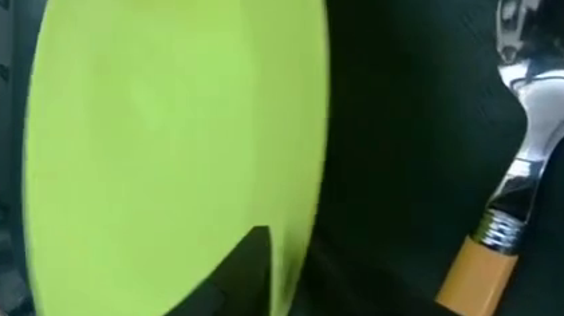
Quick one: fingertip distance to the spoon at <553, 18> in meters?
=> 0.083 m
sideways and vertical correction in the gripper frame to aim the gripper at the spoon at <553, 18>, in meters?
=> 0.063 m right; 0.053 m up
